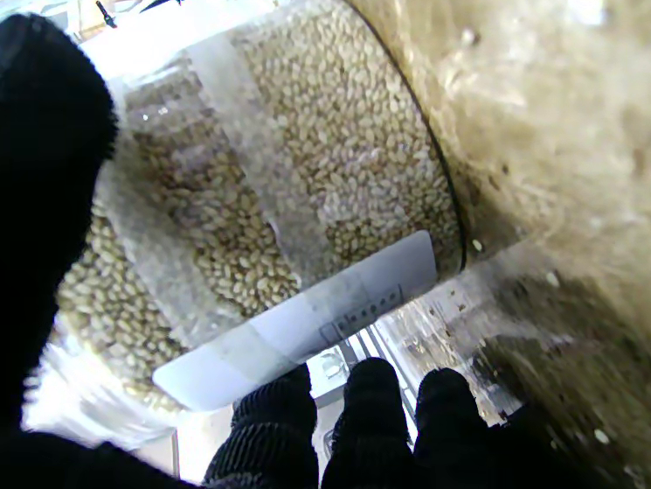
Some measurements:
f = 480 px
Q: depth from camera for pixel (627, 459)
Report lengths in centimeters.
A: 8.3cm
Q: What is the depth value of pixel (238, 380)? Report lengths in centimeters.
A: 10.0cm
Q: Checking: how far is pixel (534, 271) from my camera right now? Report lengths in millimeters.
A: 83mm
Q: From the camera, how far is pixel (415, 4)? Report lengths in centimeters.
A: 7.5cm
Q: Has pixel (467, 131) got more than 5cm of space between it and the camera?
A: yes
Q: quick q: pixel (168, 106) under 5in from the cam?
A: yes
